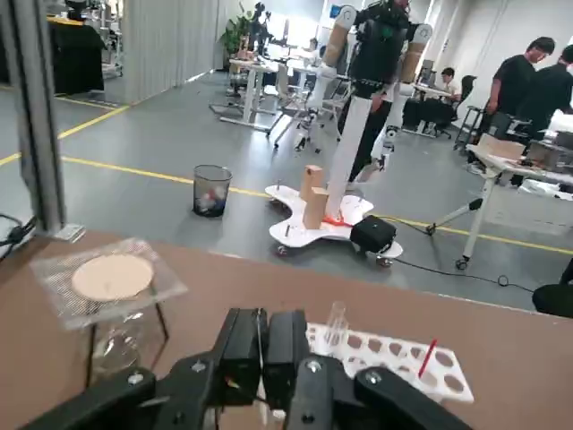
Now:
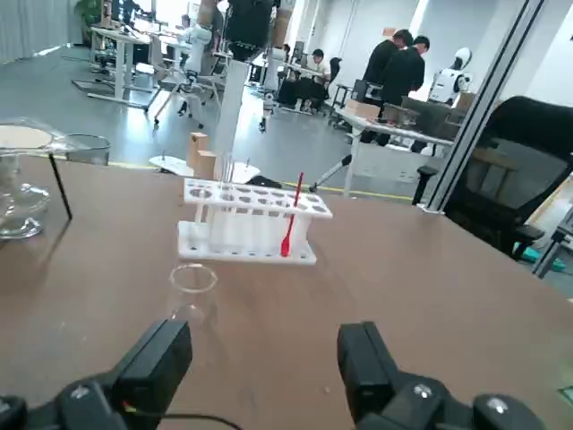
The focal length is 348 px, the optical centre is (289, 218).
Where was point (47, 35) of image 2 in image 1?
[195, 64]
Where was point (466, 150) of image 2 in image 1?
out of view
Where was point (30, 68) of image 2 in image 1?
[180, 95]
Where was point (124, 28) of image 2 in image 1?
[257, 58]
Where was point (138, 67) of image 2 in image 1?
[266, 89]
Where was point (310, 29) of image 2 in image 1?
[441, 45]
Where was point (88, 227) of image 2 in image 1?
[182, 354]
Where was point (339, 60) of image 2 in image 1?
[473, 78]
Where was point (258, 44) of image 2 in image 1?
[384, 80]
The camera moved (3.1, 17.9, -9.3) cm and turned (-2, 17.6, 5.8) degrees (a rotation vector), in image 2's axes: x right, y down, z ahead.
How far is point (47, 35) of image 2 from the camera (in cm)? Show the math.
Match in image 1: (195, 64)
Lens distortion: small
With the camera's turn undone = (195, 64) rotated by (2, -17.6, -5.8) degrees = (43, 42)
Disparity in y = 42 − 35 = 7 px, too small to triangulate
Depth ≈ 564.1 cm
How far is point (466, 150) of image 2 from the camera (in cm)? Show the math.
Match in image 1: out of view, so can't triangulate
Depth ≈ 91.3 cm
